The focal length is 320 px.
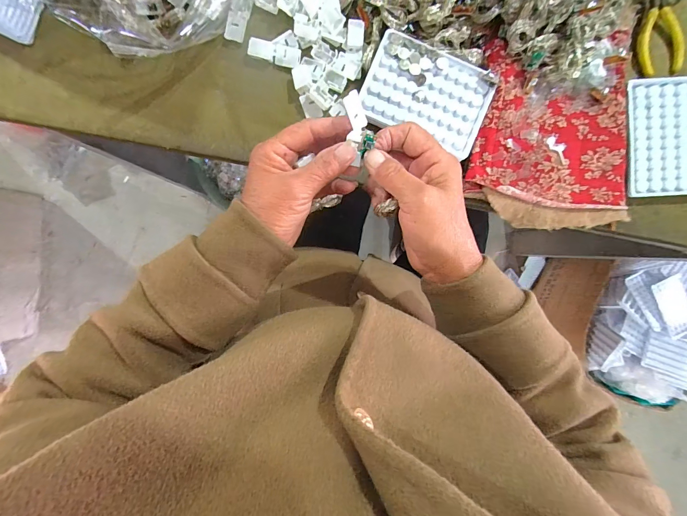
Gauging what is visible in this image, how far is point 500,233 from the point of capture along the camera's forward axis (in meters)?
1.081

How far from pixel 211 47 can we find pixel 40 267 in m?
1.074

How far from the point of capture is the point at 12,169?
3.389 ft

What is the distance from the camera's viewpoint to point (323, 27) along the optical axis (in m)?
0.336

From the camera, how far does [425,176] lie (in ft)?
0.813

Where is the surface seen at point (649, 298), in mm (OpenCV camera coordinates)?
(711, 94, 747)

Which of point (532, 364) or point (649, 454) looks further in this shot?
point (649, 454)

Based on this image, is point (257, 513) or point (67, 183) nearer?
point (257, 513)

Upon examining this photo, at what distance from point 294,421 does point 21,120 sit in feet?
1.383

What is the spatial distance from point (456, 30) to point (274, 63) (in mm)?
192

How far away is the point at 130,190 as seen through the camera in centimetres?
98.6

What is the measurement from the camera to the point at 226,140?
0.354 meters

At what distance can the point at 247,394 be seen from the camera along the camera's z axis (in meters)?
0.177

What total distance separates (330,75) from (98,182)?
1.022m

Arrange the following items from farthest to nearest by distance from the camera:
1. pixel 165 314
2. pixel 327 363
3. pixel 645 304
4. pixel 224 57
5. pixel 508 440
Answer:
pixel 645 304 > pixel 224 57 > pixel 165 314 > pixel 327 363 > pixel 508 440

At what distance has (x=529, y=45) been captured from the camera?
0.327 metres

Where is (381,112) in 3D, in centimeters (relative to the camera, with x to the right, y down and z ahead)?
(4.0, -15.2, 33.6)

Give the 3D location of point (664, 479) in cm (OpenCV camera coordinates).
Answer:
(115.1, 79.2, 115.2)

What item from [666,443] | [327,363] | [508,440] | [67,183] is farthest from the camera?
[666,443]

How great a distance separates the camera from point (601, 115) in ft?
1.156

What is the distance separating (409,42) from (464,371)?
32.1cm

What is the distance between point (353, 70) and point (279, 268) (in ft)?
0.769

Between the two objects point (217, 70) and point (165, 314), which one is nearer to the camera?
point (165, 314)
